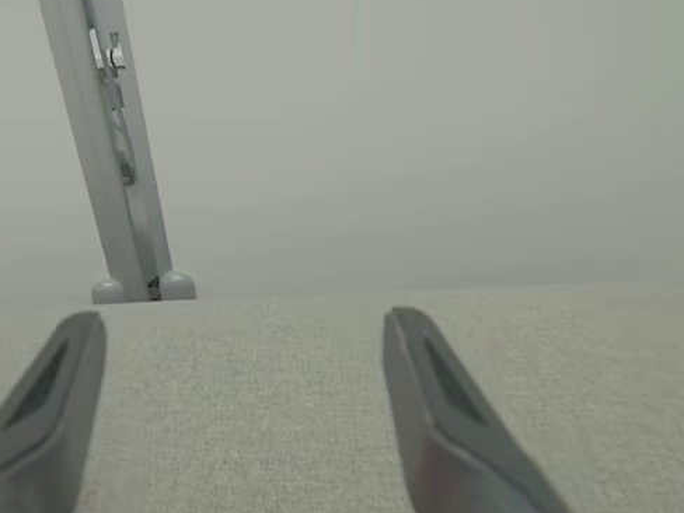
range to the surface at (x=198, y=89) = 659 millimeters
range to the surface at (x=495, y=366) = 371 millimeters
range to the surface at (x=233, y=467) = 301 millimeters
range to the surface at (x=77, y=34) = 630 millimeters
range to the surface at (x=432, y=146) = 681 millimeters
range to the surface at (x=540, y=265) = 737 millimeters
